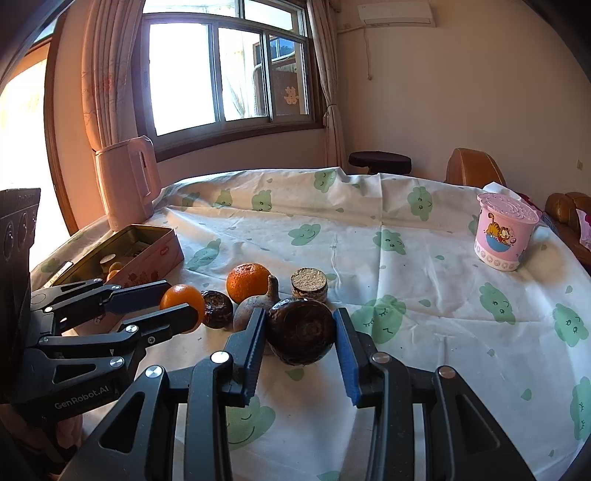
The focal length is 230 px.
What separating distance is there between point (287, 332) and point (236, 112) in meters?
1.79

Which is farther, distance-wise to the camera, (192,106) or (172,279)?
(192,106)

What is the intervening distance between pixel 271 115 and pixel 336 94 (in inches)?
31.85

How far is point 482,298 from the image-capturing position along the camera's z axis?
0.19m

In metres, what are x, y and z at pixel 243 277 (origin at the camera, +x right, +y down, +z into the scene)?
(-0.050, 0.021, 0.207)

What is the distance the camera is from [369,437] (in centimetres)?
10.4

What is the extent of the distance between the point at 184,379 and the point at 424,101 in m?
2.54

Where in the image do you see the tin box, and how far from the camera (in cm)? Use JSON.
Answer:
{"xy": [163, 248], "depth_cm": 26.4}

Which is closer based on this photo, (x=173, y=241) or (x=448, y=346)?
(x=448, y=346)

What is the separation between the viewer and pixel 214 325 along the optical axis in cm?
18.2

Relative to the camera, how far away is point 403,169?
1729mm

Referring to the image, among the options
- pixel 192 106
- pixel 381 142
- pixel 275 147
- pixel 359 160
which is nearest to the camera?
pixel 192 106

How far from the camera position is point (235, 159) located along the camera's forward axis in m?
1.46

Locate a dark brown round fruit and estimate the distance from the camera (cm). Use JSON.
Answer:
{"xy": [301, 331], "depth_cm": 10.7}

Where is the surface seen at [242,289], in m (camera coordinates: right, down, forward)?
(-0.051, 0.031, 0.202)

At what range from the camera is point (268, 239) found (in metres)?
0.33

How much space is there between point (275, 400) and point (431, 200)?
1.175 ft

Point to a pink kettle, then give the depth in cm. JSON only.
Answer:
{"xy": [127, 181], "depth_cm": 40.4}

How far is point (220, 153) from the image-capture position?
53.06 inches

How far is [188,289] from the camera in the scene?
14.7cm
